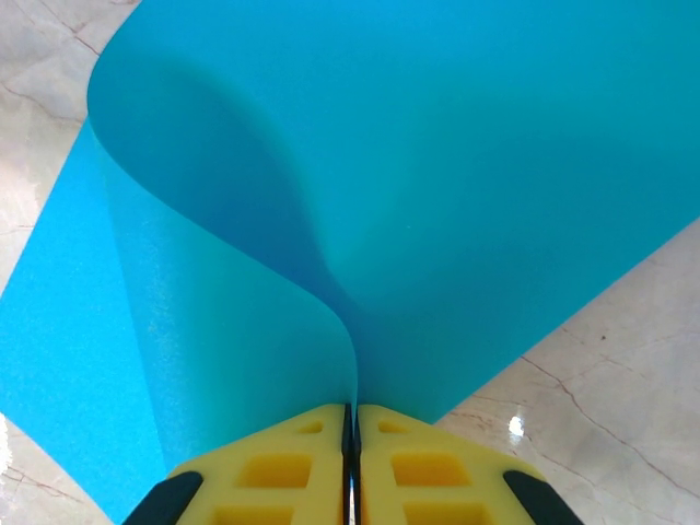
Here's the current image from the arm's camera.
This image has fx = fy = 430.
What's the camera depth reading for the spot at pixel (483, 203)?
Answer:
about 7.3 cm
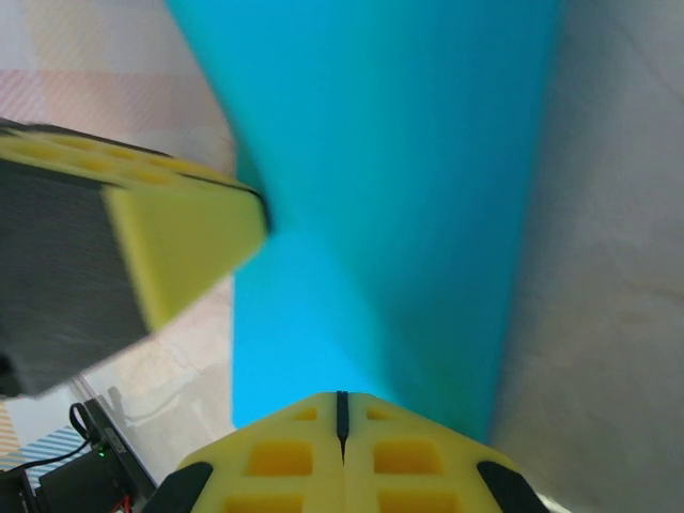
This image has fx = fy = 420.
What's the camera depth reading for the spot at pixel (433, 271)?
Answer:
about 8.2 cm
